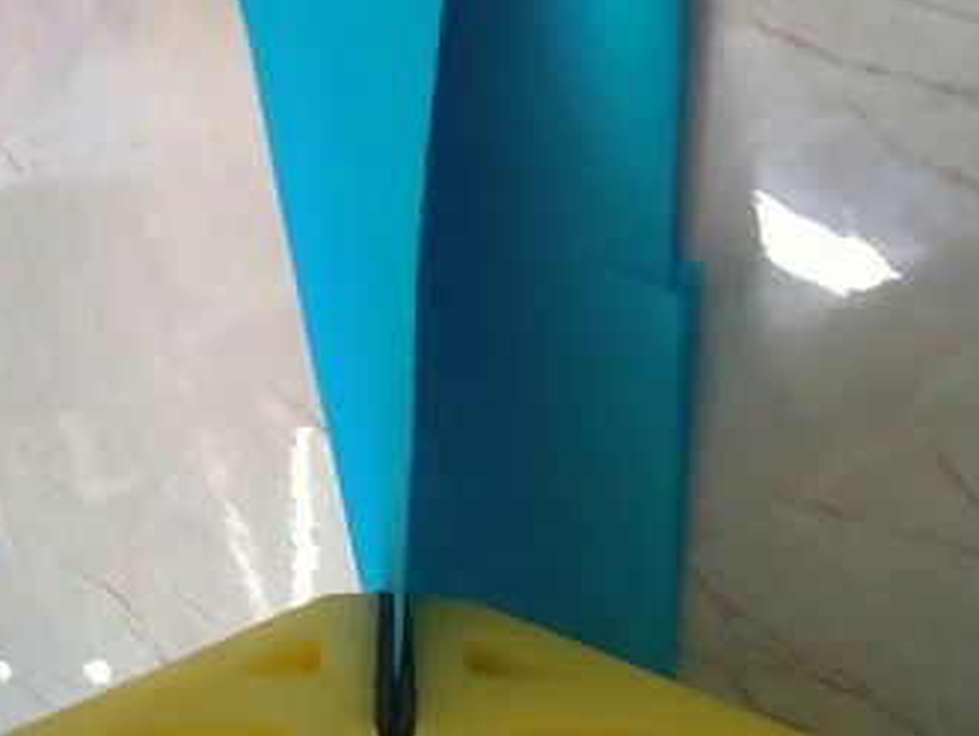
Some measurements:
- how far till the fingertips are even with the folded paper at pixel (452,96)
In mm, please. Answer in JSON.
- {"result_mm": 15}
